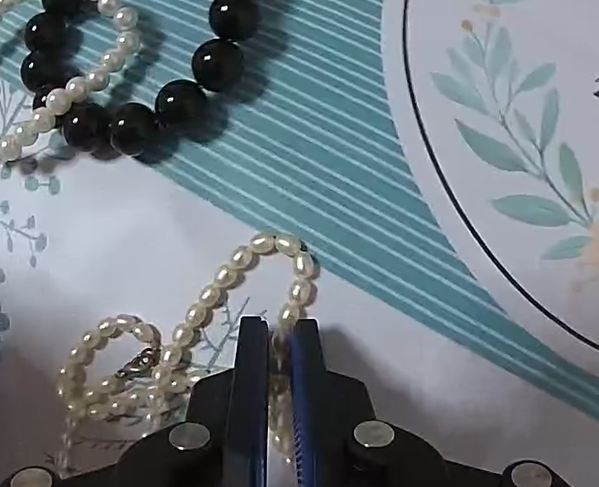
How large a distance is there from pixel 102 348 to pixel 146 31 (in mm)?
102

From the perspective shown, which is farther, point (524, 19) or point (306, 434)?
point (524, 19)

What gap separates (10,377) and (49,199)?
0.059 meters

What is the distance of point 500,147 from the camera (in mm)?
134

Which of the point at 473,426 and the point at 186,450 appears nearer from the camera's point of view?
the point at 186,450

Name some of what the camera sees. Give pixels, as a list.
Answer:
- pearl necklace [170,349]

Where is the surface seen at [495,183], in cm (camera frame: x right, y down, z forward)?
(5.5, -1.6, 13.3)

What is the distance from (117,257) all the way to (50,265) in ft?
0.078

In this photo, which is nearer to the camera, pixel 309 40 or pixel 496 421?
pixel 496 421

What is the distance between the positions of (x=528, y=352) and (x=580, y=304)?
20 millimetres

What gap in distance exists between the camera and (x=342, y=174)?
13.8 cm

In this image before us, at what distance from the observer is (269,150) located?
0.463 feet

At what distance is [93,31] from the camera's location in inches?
6.07

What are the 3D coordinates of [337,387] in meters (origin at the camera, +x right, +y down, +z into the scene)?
(0.008, 0.028, 0.097)

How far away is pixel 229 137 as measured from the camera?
14.3cm

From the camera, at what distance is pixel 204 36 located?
0.149 metres

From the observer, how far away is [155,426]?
0.434ft

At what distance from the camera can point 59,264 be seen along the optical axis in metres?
0.143
